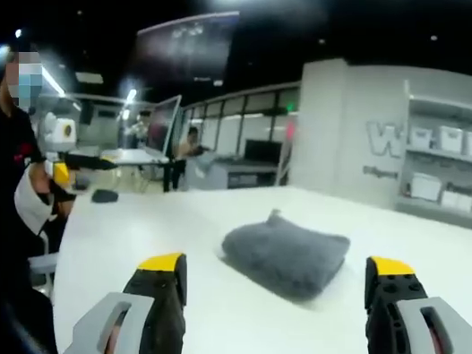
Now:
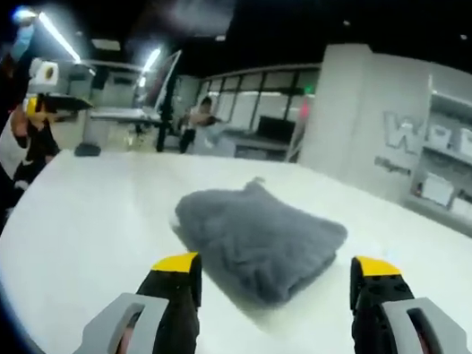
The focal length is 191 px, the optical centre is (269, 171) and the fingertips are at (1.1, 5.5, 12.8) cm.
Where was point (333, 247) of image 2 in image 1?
[341, 255]
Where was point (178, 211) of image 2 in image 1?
[226, 247]
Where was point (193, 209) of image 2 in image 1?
[241, 243]
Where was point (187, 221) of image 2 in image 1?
[237, 253]
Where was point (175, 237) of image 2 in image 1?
[225, 265]
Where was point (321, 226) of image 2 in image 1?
[333, 241]
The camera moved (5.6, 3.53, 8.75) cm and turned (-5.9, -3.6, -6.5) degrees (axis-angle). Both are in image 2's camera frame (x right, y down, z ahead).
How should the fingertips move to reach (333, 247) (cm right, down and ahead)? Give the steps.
Same point in image 1: (341, 255)
Lens distortion: too large to triangulate
Depth by eye ≈ 21.2 cm
Right of the camera ≈ 7.9 cm
Down from the camera ≈ 9.5 cm
From the fingertips = (right, down, depth) − fingertips = (7.9, 9.5, 21.2) − (1.1, 5.5, 12.8) = (6.8, 4.0, 8.4) cm
If I closed now, would that point be between the fingertips? no
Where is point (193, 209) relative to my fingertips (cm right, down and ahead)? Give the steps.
Same point in image 1: (241, 243)
Lens distortion: small
Corrected for the turn = (241, 243) rotated by (5.9, 3.6, 6.5) degrees = (247, 218)
Disparity in x = 247 − 193 = 54 px
Pixels from centre = 247 − 269 = -22 px
Depth = (focal length × move right − pixels from centre × move ahead) / disparity = (191 × 5.6 − (-22) × 8.75) / 54 = (1069.6 − (-192.5)) / 54 = 1262.1 / 54 = 23.4 cm
Right of the camera ≈ -9.9 cm
Down from the camera ≈ 5.0 cm
From the fingertips = (right, down, depth) − fingertips = (-9.9, 5.0, 23.4) − (1.1, 5.5, 12.8) = (-11.0, -0.5, 10.6) cm
If I closed now, would that point be between the fingertips? no
